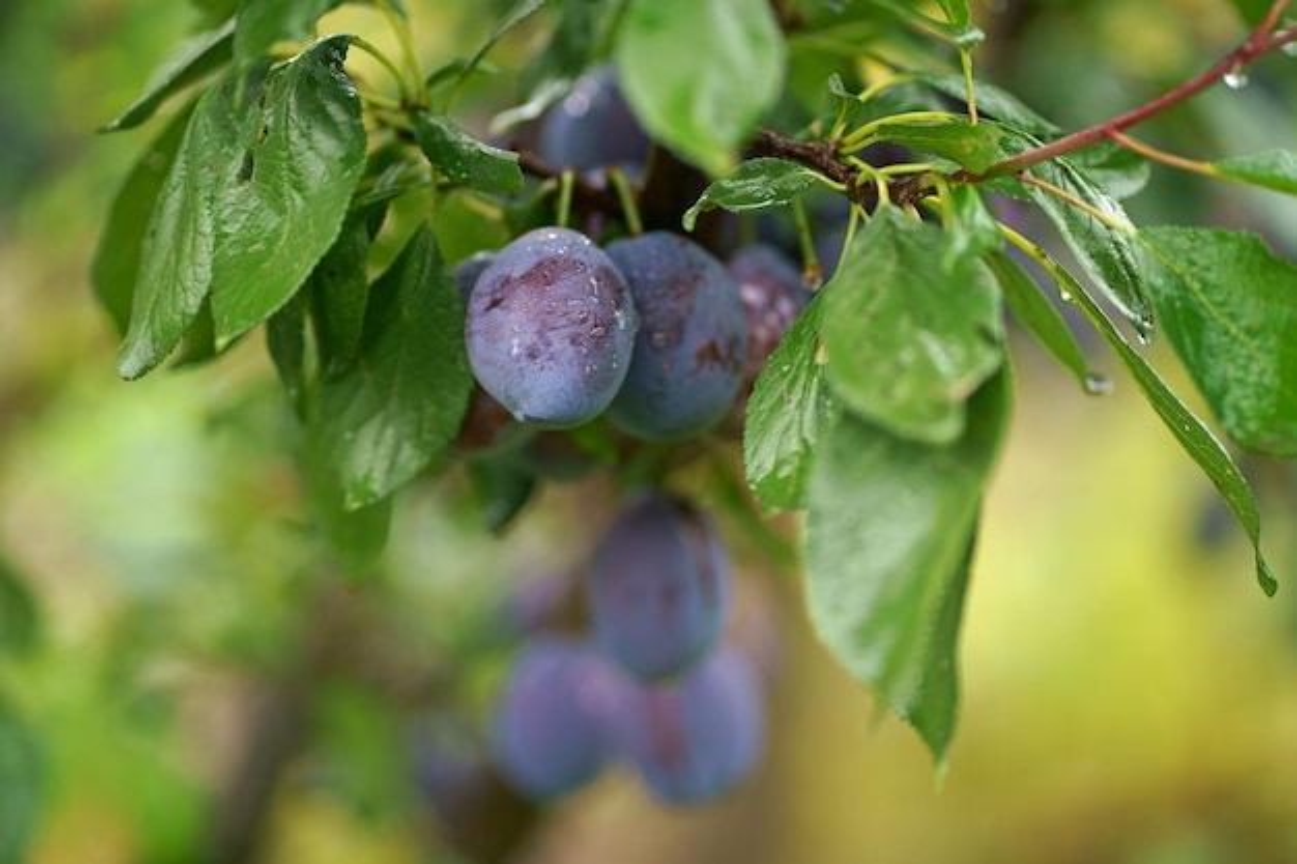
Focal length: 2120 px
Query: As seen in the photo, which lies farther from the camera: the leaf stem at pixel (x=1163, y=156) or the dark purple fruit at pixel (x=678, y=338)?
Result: The dark purple fruit.
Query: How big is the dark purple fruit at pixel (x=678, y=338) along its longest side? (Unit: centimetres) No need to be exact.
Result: 4 centimetres.
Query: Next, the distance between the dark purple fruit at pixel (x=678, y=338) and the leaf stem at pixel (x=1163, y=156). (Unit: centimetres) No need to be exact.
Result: 12 centimetres.
